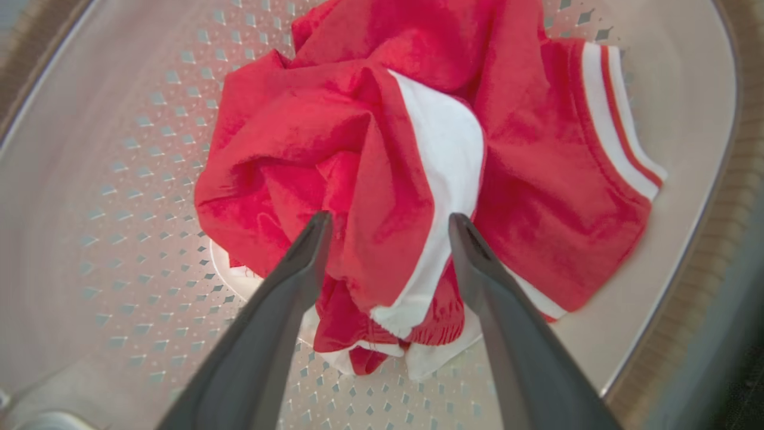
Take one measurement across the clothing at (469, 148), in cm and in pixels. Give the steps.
Real size: about 23.4 cm
Endpoints: (226, 252), (622, 83)
Size in pixels = sqrt((622 - 226)^2 + (252 - 83)^2) = 431 px
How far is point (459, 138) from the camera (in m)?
0.126
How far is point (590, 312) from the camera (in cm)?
12.7
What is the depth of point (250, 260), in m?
0.181
